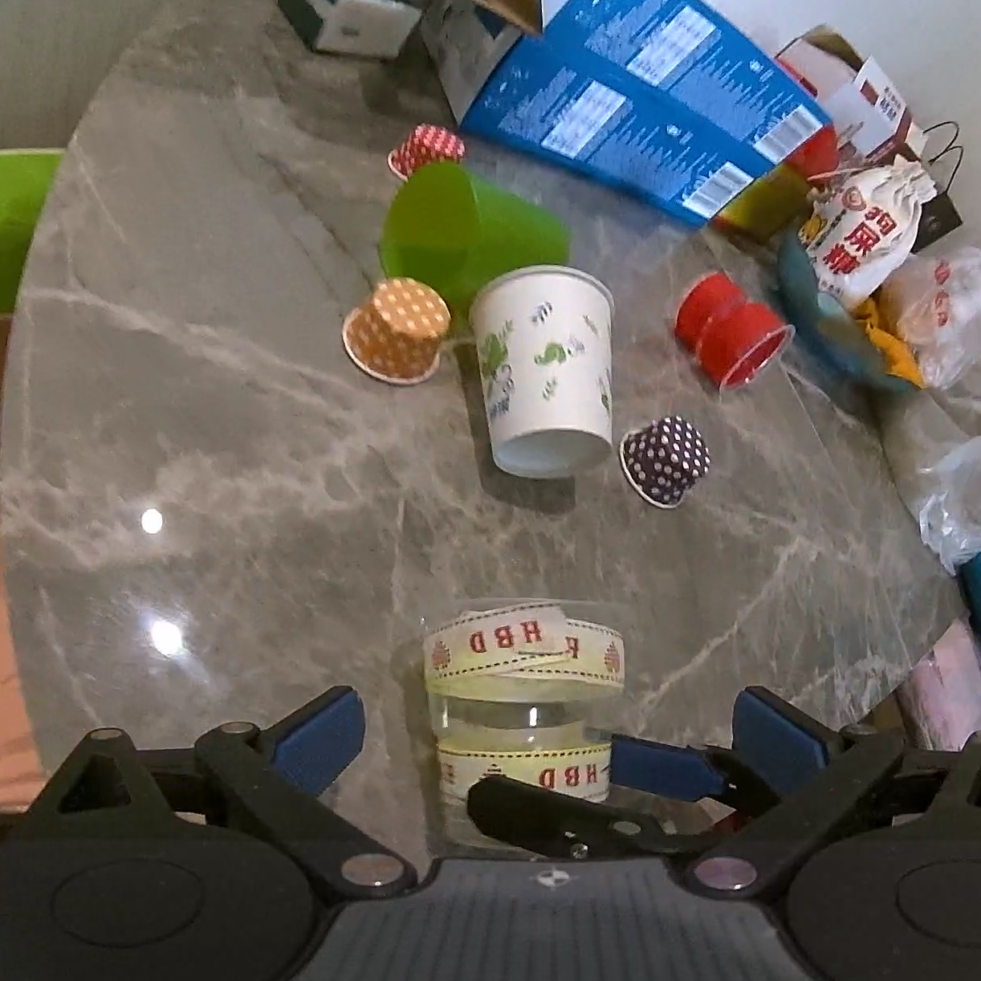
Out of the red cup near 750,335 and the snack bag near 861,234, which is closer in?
The red cup.

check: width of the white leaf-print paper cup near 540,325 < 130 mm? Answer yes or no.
Yes.

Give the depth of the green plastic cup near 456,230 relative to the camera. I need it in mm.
250 mm.

